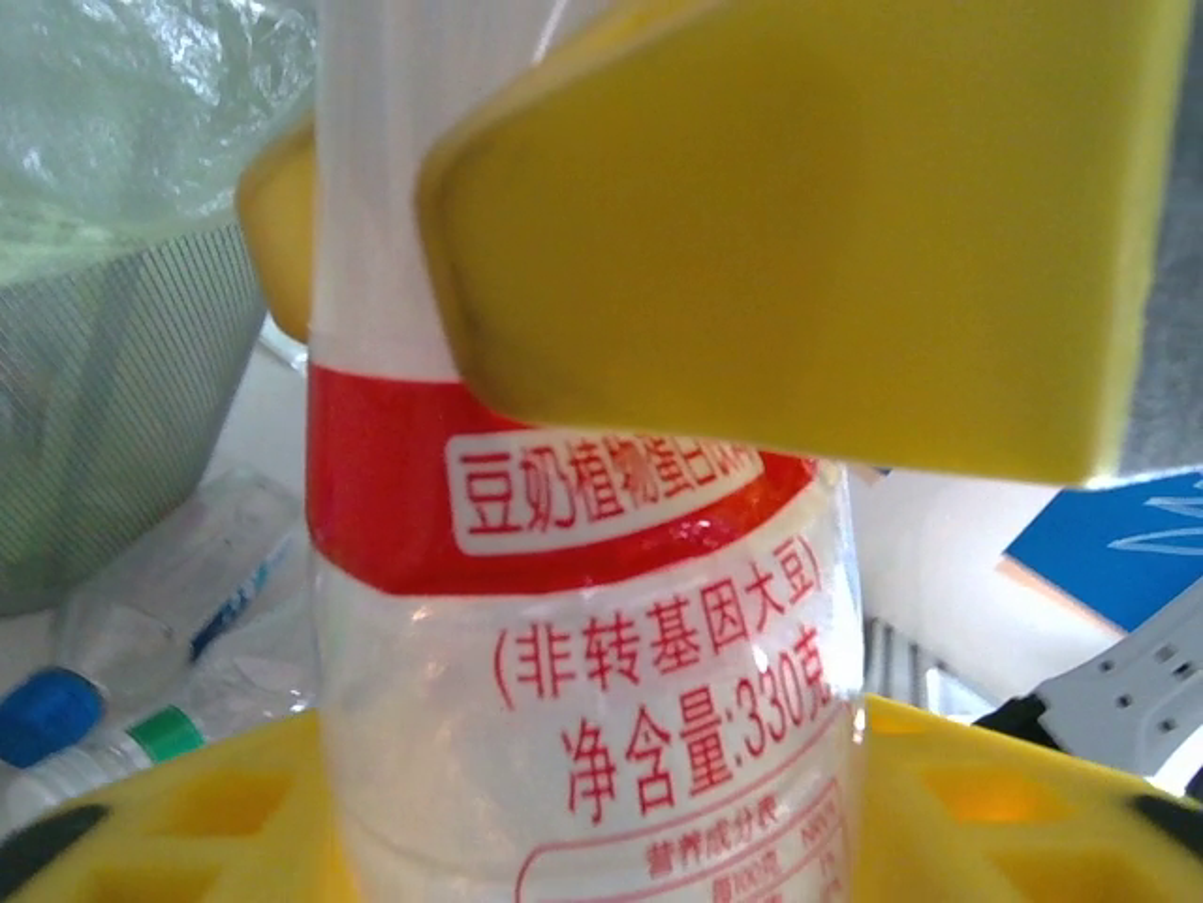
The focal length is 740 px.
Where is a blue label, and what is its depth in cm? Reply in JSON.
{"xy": [1121, 550], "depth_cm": 60.9}
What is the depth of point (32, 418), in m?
0.266
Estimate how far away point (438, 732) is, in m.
0.060
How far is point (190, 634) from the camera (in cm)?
30.2
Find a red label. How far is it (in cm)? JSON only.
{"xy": [437, 499], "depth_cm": 5.8}
